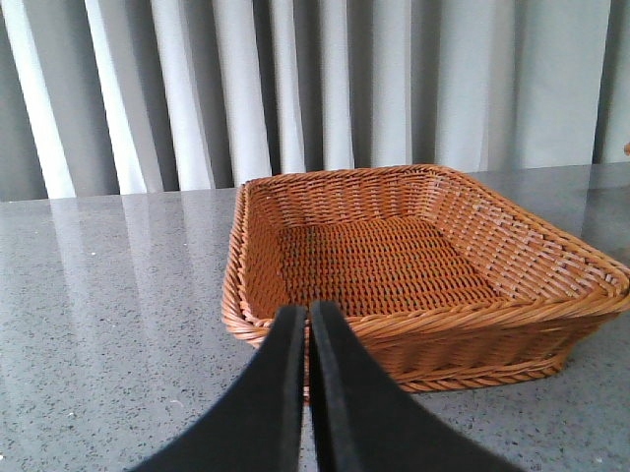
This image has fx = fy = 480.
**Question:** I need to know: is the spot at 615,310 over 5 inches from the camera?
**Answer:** Yes.

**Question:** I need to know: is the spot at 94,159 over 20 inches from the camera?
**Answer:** Yes.

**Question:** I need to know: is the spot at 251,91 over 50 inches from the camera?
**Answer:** No.

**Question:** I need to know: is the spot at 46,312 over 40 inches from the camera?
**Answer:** No.

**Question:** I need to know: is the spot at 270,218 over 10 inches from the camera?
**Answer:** Yes.

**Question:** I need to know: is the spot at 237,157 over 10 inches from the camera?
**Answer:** Yes.

